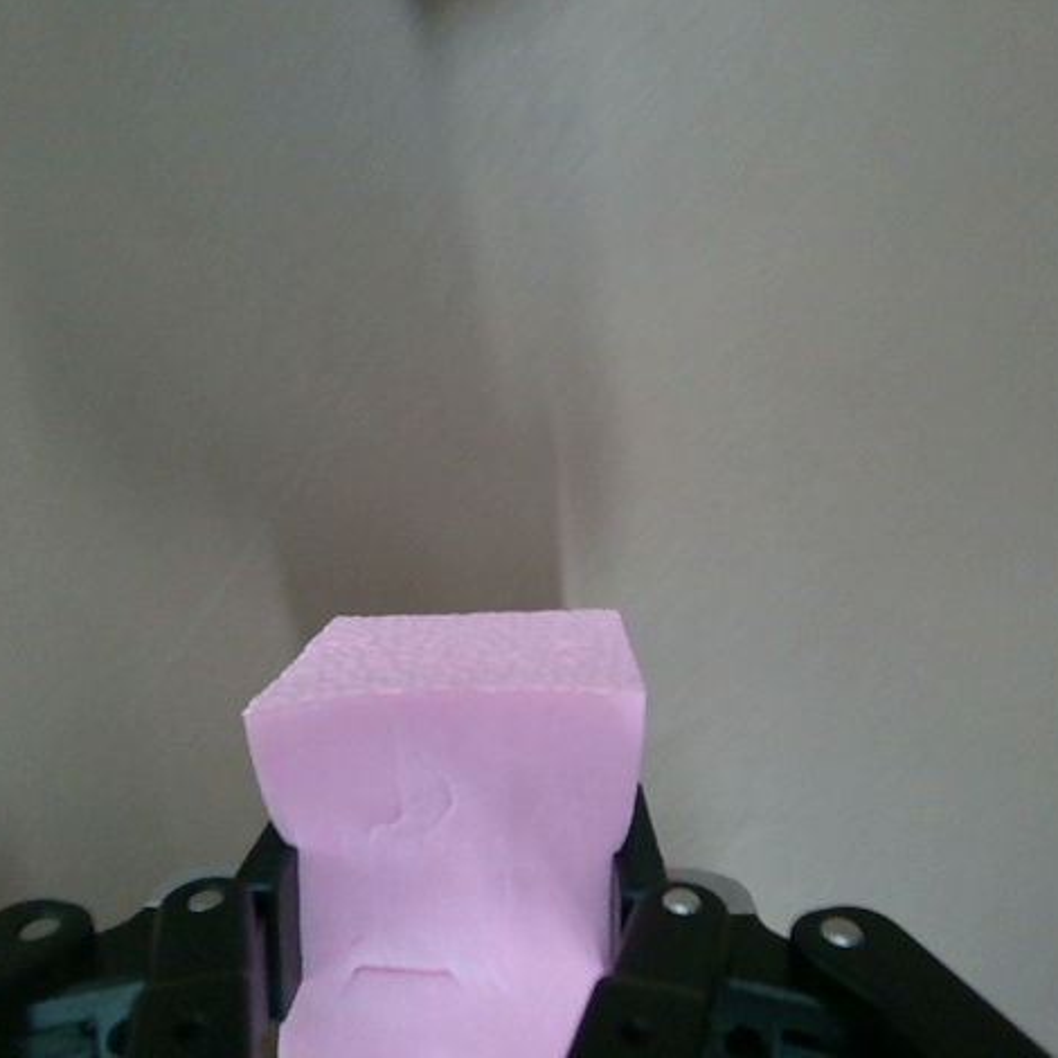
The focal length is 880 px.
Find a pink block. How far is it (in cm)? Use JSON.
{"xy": [446, 759], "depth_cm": 12.7}
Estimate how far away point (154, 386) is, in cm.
22.1
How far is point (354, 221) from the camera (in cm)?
21.7
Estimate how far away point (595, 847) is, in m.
0.130
